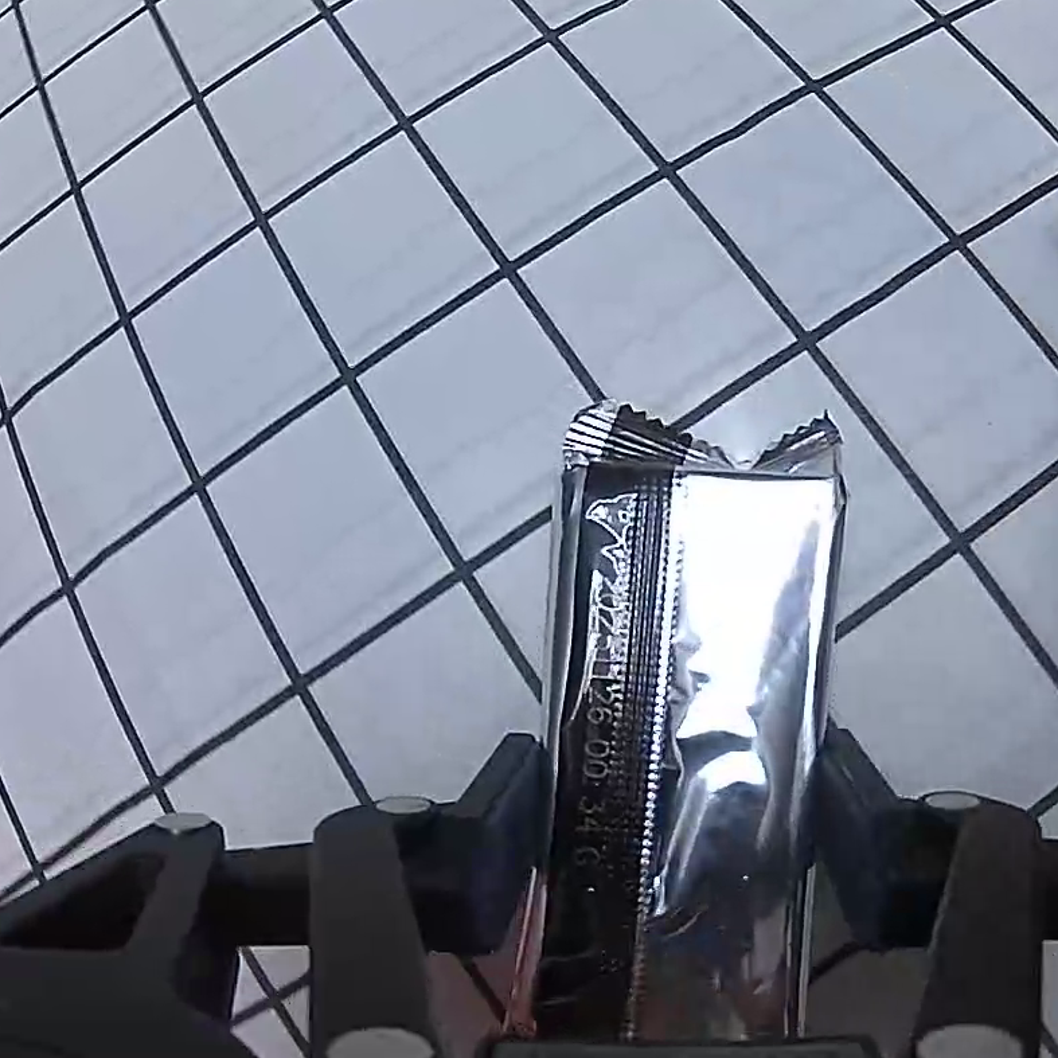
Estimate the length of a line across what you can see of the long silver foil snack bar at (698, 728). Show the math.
True span ≈ 3.7 cm
Edges: (547, 716), (818, 739)
Span in pixels = √((818 - 547)² + (739 - 716)²) = 272 px
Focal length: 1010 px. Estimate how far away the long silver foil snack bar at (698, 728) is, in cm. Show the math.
Depth = focal length · true span / span in pixels = 1010 · 3.7 / 272 = 13.7 cm
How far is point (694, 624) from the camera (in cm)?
13.5
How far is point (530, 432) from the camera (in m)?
0.185
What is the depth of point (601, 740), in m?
0.133
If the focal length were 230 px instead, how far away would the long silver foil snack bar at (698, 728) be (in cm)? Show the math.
Depth = focal length · true span / span in pixels = 230 · 3.7 / 272 = 3.1 cm
